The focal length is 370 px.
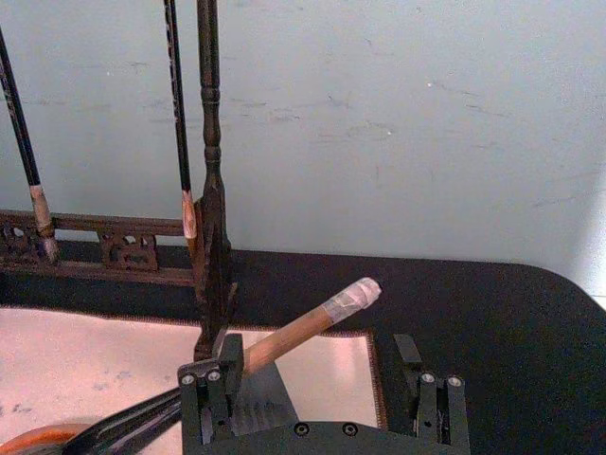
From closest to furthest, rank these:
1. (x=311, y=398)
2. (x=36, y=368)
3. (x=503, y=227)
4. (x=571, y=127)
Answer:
(x=311, y=398) → (x=36, y=368) → (x=571, y=127) → (x=503, y=227)

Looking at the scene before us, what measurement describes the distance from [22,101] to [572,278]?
70.3 cm

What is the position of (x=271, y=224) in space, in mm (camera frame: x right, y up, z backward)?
(-37, 5, -471)

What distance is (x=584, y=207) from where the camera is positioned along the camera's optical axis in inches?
17.01

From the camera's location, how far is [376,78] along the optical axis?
391 millimetres

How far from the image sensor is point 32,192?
0.281m

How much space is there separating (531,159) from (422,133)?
12.7cm

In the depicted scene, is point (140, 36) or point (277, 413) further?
point (140, 36)

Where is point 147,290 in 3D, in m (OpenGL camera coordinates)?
(-0.157, -0.064, -0.379)

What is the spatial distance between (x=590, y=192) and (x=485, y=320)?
0.212 m

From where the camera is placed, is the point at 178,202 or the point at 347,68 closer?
the point at 347,68

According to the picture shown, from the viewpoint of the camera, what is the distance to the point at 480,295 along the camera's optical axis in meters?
0.395

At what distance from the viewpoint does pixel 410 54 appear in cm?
37.9

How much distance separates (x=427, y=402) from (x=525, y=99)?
38.1cm

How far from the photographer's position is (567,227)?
44.4 cm

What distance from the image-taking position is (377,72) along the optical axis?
38.9 cm

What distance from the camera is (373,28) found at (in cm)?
37.2

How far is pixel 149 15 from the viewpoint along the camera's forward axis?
1.251 ft

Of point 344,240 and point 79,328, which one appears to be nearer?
point 79,328

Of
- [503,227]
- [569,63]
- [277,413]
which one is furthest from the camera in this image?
[503,227]

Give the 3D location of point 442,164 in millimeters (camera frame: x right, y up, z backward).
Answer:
(162, 73, -424)

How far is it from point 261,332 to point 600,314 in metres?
0.338

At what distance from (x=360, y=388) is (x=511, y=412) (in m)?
0.112
